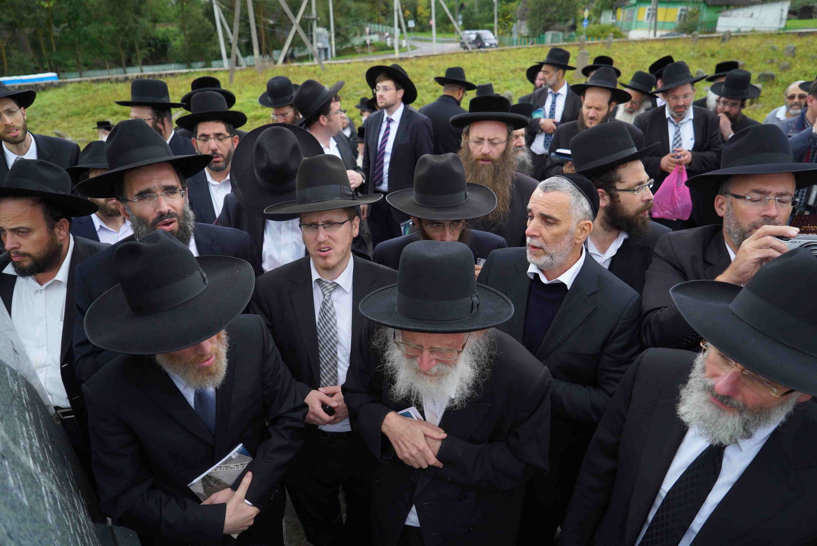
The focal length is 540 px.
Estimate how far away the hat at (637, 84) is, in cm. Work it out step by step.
Edge pixels: (623, 84), (651, 92)
Actual size ≈ 22.4 cm
Size in pixels = √((651 - 623)² + (92 - 84)²) = 29 px
Distance = focal length · actual size / size in pixels = 540 · 22.4 / 29 = 417.1 cm
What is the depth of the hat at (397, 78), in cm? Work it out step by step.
Edge pixels: (366, 71), (417, 94)
Actual size ≈ 35.2 cm
Size in pixels = √((417 - 366)² + (94 - 71)²) = 56 px
Distance = focal length · actual size / size in pixels = 540 · 35.2 / 56 = 339.4 cm
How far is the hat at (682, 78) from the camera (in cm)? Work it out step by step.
Edge pixels: (653, 91), (706, 75)
Actual size ≈ 37.4 cm
Size in pixels = √((706 - 653)² + (91 - 75)²) = 55 px
Distance = focal length · actual size / size in pixels = 540 · 37.4 / 55 = 367.2 cm
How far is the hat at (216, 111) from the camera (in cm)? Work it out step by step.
Edge pixels: (175, 122), (246, 116)
Actual size ≈ 31.4 cm
Size in pixels = √((246 - 175)² + (122 - 116)²) = 71 px
Distance = focal length · actual size / size in pixels = 540 · 31.4 / 71 = 238.8 cm
